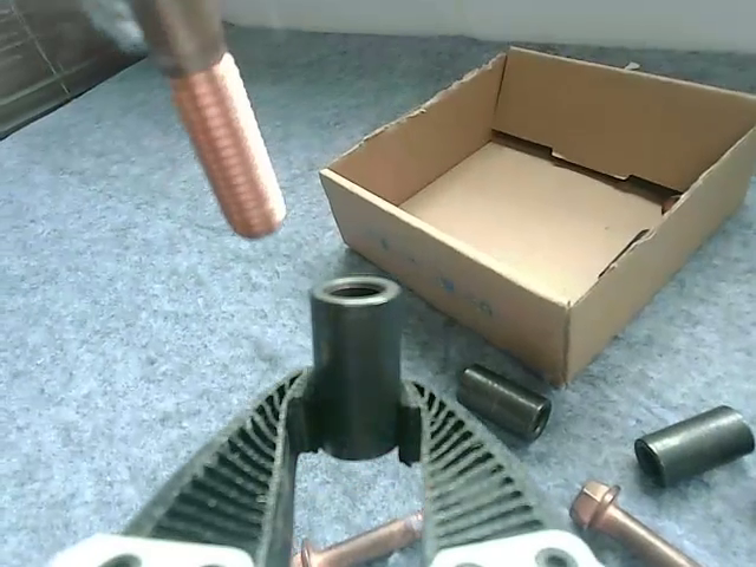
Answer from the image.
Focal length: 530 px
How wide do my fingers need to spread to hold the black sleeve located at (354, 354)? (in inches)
Around 0.7 inches
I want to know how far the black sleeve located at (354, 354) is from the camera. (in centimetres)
Around 10.8 centimetres
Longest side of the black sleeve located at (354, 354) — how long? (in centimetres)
Around 4.0 centimetres
